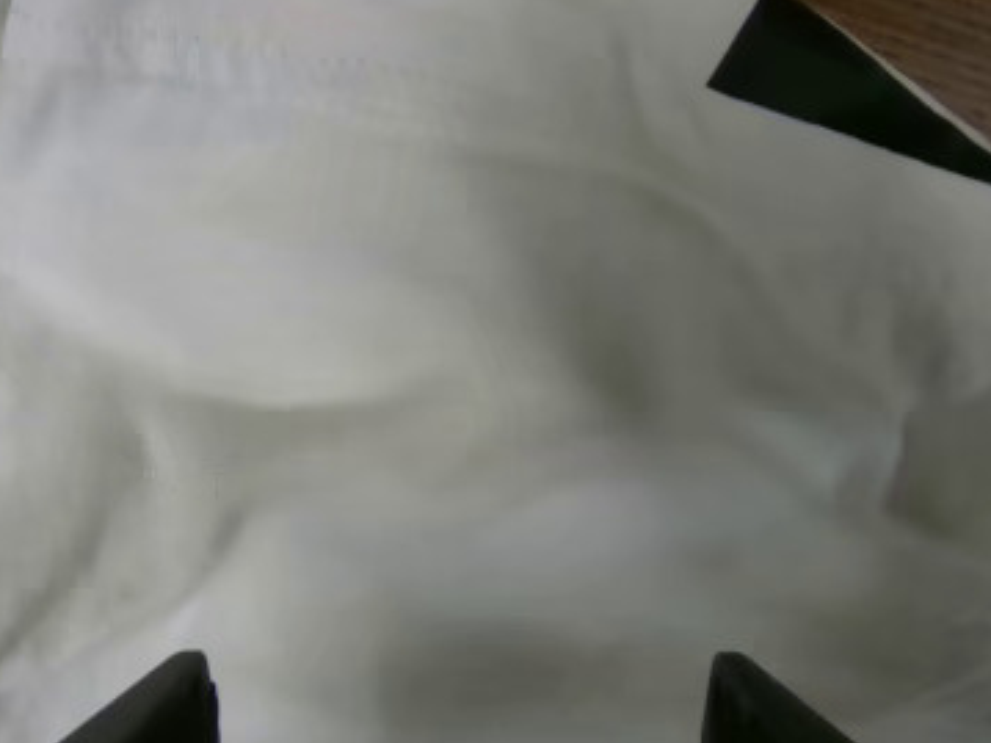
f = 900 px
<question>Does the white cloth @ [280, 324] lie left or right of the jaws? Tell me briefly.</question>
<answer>The answer is left.</answer>
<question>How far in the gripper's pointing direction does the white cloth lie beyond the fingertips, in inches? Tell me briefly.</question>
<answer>2.7 inches along the approach axis.</answer>
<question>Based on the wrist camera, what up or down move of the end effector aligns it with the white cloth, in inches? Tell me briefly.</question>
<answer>Jog 0.6 inches up.</answer>
